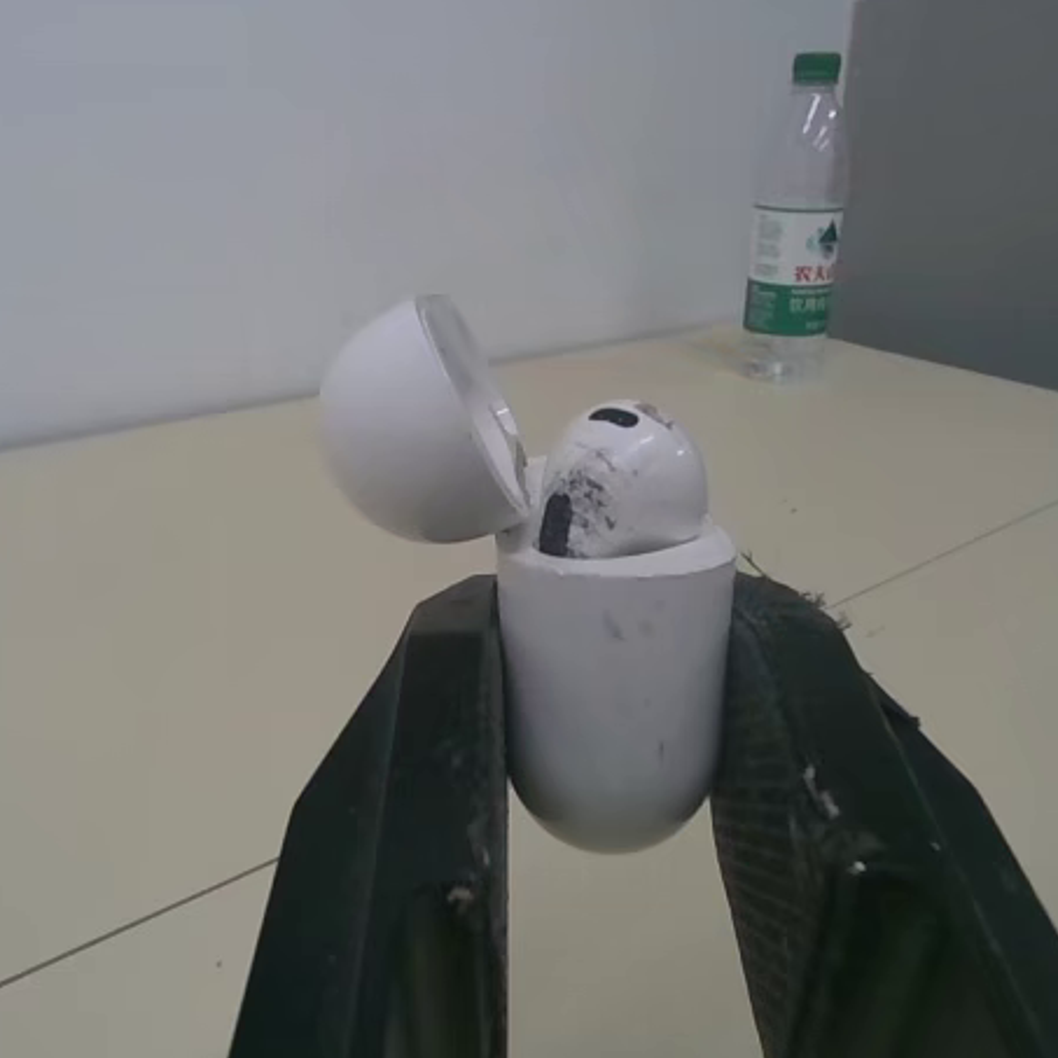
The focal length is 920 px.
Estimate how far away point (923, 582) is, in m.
0.423
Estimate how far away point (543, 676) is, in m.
0.077
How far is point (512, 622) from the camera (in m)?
0.079
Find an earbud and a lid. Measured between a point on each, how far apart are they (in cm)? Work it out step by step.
Earbud: at (627, 477), depth ≈ 7.5 cm
Lid: at (423, 454), depth ≈ 7.3 cm
Gap in the image plane ≈ 1.6 cm
Depth gap = 7.5 - 7.3 = 0.2 cm
Straight-line distance = √(gap in the image plane² + depth gap²) = √(1.6² + 0.2²) = 1.6 cm
